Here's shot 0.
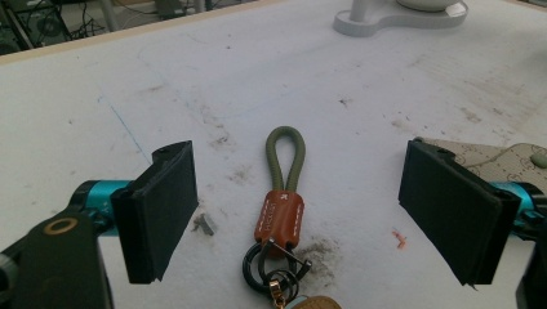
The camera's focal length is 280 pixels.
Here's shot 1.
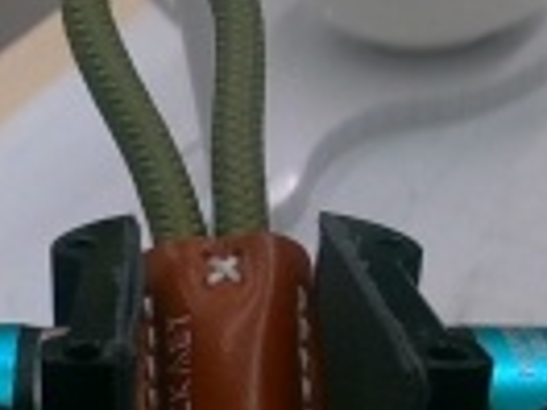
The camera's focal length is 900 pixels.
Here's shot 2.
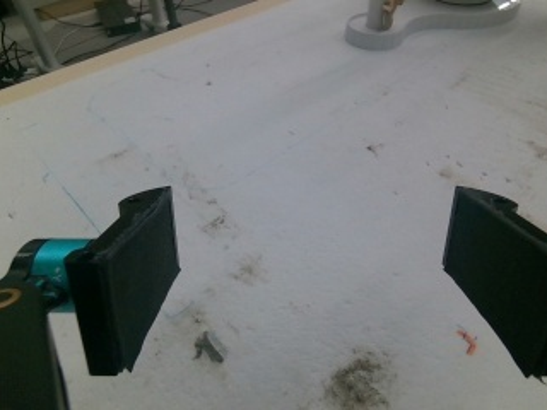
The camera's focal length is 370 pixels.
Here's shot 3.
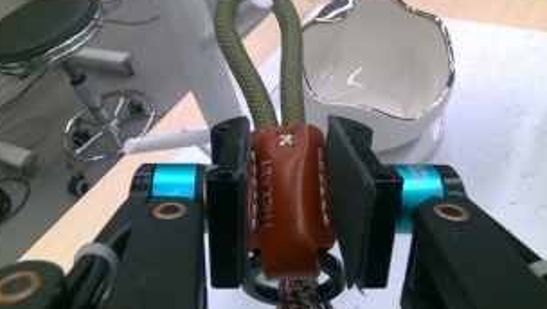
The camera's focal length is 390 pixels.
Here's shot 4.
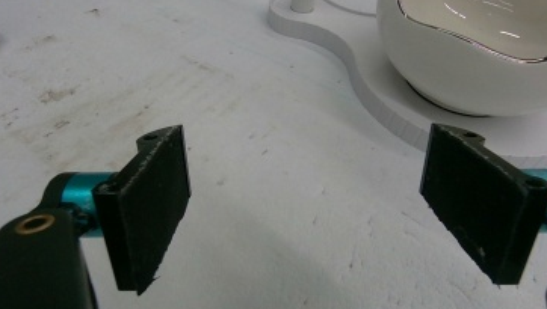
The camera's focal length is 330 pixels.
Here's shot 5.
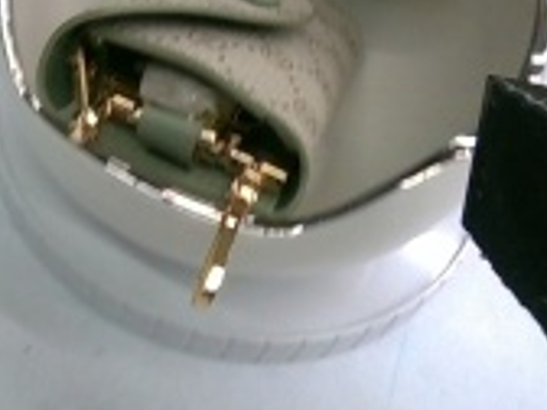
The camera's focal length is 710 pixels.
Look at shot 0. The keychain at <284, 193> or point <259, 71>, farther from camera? Point <259, 71>.
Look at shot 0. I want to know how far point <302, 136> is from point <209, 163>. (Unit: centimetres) 7.7 cm.
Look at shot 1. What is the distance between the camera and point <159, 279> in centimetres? 10.8 cm.
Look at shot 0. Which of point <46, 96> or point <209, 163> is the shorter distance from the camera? Point <209, 163>.
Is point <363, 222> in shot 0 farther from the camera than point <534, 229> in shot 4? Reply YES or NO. YES.
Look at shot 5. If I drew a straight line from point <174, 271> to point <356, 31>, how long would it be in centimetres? 8.5 cm.
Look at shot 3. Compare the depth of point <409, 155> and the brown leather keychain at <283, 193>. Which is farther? Point <409, 155>.
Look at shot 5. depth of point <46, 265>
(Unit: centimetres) 20.1 cm.
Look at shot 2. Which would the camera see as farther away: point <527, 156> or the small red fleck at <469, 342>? Point <527, 156>.
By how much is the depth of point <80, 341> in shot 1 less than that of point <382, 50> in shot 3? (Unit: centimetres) 26.2 cm.
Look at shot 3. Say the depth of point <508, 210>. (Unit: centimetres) 29.6 cm.
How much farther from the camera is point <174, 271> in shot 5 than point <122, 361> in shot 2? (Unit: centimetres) 12.4 cm.
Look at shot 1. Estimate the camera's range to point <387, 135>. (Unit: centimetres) 40.4 cm.
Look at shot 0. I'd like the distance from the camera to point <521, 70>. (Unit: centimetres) 32.5 cm.
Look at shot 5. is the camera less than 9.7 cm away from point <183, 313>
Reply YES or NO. NO.
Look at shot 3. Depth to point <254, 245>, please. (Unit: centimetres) 9.5 cm.
